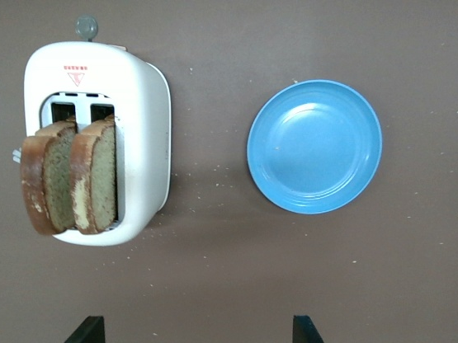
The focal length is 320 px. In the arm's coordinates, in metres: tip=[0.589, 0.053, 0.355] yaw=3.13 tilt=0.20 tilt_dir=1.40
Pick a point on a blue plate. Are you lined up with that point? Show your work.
Blue plate: pixel (314, 148)
Going straight down, the gripper lands at: (220, 177)
Error right in the picture ≈ 0.147 m
Error up in the picture ≈ 0.044 m
Picture right, in the arm's axes = (cos(yaw), sin(yaw)) = (cos(3.13), sin(3.13)) = (-1.000, 0.012)
Picture up, in the arm's axes = (-sin(yaw), cos(yaw)) = (-0.012, -1.000)
Move = error right * picture right + error up * picture up = 0.147 * (-1.000, 0.012) + 0.044 * (-0.012, -1.000) = (-0.148, -0.042) m
Target = tip + move = (0.589, 0.053) + (-0.148, -0.042) = (0.441, 0.011) m
Length of the move = sqrt((-0.148)^2 + (-0.042)^2) = 0.154 m
Lined up (within 0.02 m)? 0.154 >= 0.02, so no
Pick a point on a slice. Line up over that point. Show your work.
Slice: pixel (45, 152)
Going straight down, the gripper lands at: (220, 177)
Error right in the picture ≈ -0.146 m
Error up in the picture ≈ 0.072 m
Picture right, in the arm's axes = (cos(yaw), sin(yaw)) = (cos(3.13), sin(3.13)) = (-1.000, 0.012)
Picture up, in the arm's axes = (-sin(yaw), cos(yaw)) = (-0.012, -1.000)
Move = error right * picture right + error up * picture up = -0.146 * (-1.000, 0.012) + 0.072 * (-0.012, -1.000) = (0.145, -0.074) m
Target = tip + move = (0.589, 0.053) + (0.145, -0.074) = (0.734, -0.021) m
Length of the move = sqrt(0.145^2 + (-0.074)^2) = 0.163 m
Already lined up (within 0.02 m)? 0.163 >= 0.02, so no
